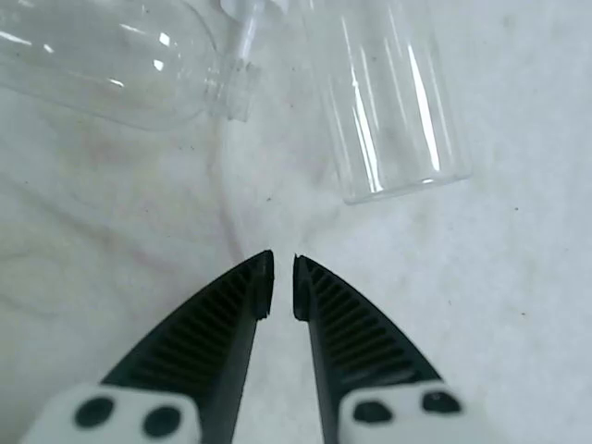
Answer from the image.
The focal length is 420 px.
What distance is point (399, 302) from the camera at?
6.7 inches
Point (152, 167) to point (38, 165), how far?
1.7 inches
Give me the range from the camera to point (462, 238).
6.8 inches
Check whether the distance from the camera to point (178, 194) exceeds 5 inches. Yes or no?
Yes
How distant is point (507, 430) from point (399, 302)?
2.7 inches
